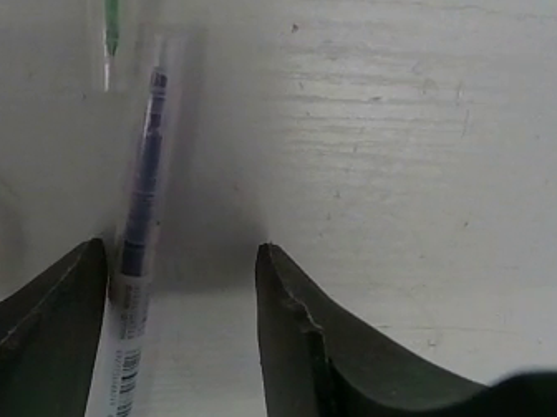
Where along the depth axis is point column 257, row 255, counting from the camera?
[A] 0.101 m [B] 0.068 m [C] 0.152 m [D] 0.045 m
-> C
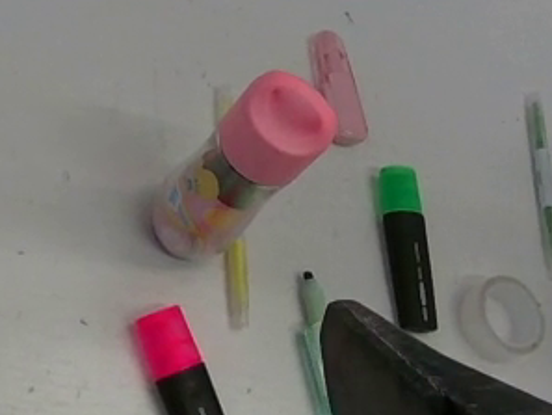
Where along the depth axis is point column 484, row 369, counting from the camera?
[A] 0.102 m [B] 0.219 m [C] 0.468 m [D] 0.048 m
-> C
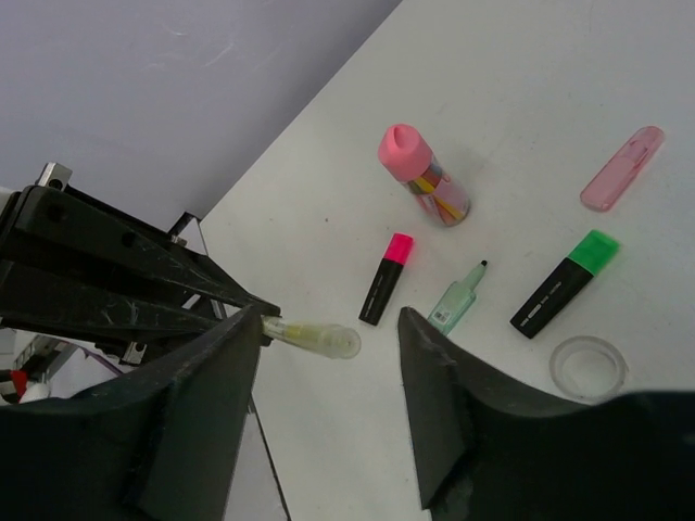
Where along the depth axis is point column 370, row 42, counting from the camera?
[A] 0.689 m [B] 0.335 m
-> A
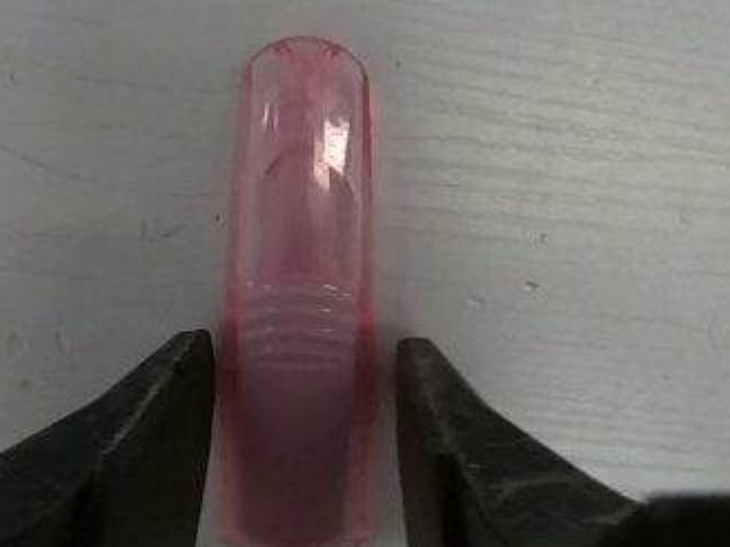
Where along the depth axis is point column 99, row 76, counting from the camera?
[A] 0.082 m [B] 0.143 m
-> B
